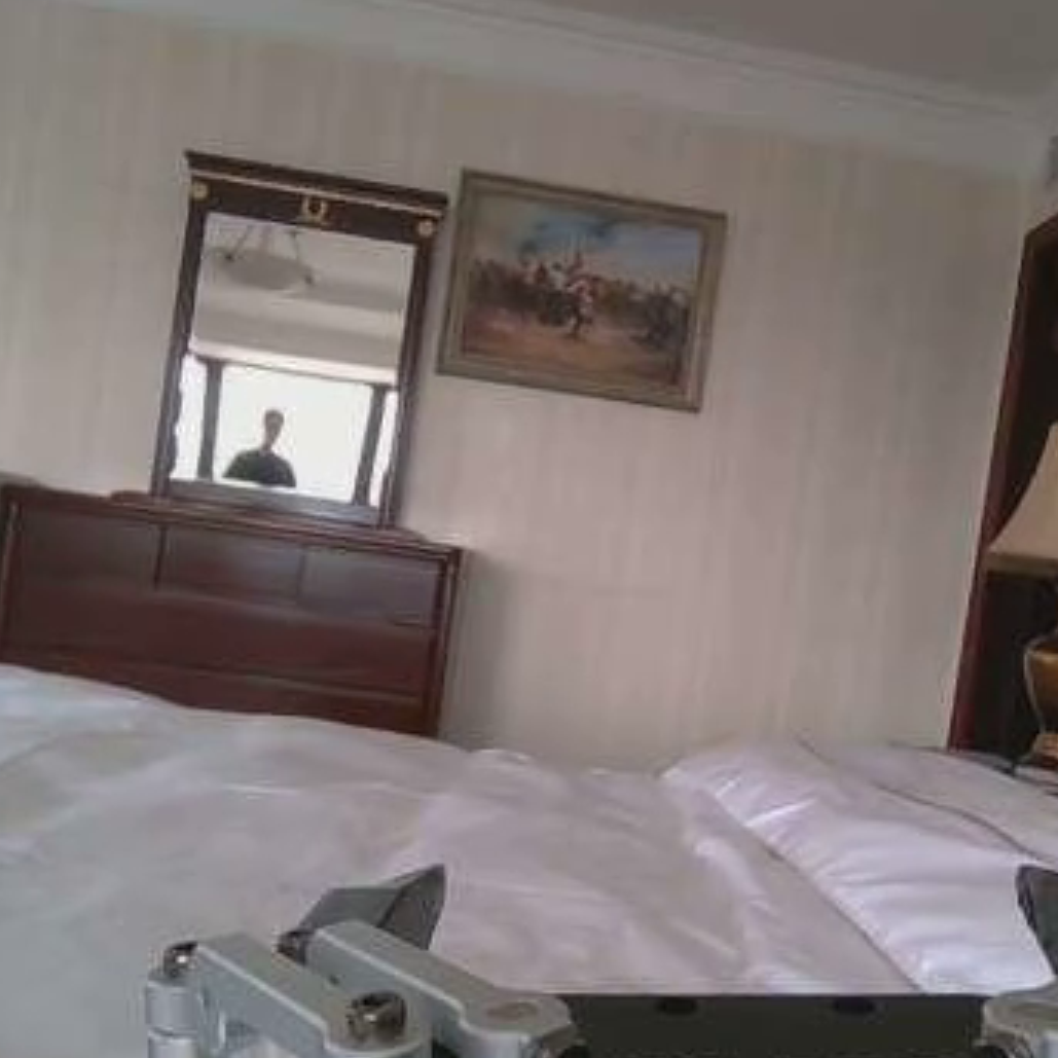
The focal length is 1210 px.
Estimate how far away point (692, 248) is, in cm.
366.8
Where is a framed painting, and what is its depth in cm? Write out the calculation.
Location: (584, 294)
Edge pixels: (451, 271), (711, 310)
Size in pixels = √((711 - 451)² + (310 - 271)²) = 263 px
True size ≈ 78.5 cm
Distance = focal length · true size / size in pixels = 1210 · 78.5 / 263 = 361.2 cm
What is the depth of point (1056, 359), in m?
3.667
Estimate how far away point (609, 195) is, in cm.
362.9
